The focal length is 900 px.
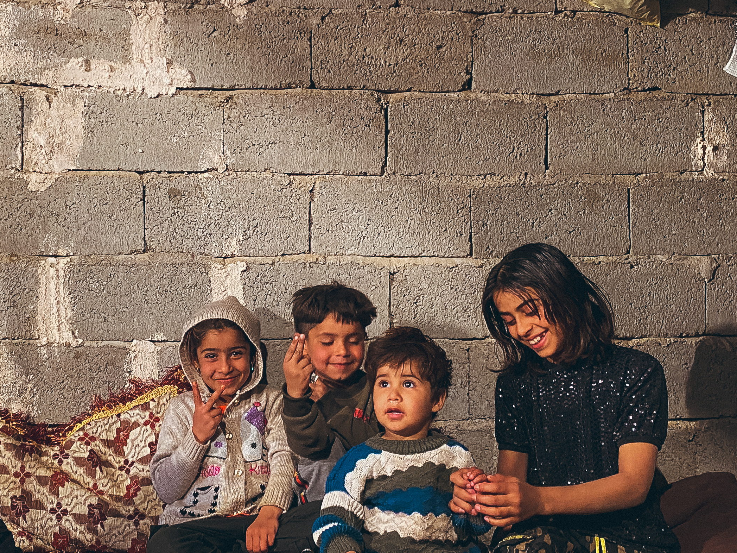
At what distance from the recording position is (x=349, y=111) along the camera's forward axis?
3.56m

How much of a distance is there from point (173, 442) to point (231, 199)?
1.00 m

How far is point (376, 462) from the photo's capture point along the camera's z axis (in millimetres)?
2595

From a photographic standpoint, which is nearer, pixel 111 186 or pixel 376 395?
pixel 376 395

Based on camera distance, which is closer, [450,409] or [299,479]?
[299,479]

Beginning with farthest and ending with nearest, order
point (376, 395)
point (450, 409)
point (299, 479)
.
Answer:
point (450, 409), point (299, 479), point (376, 395)

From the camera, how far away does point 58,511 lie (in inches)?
123

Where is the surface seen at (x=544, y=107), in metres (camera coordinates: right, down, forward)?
(0.70, -0.69, 3.70)

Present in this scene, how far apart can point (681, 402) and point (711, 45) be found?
1467 mm

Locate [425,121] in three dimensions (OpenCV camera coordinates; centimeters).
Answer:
(22, -62, 361)

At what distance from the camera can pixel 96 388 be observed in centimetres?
345

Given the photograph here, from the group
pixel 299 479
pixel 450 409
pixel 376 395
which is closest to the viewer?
pixel 376 395

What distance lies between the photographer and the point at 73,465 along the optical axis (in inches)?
125

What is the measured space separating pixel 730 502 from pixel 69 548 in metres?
2.34

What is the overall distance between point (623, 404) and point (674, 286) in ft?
4.20

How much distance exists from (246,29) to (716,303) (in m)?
2.20

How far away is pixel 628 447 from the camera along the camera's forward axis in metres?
2.62

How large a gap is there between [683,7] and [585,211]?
931 millimetres

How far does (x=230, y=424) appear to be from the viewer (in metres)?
3.08

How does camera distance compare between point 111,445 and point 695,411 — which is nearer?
point 111,445

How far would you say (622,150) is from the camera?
12.3ft

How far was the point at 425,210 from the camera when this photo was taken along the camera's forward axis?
3622 mm

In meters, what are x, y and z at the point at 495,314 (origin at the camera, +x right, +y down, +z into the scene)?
(0.38, 0.11, 2.78)
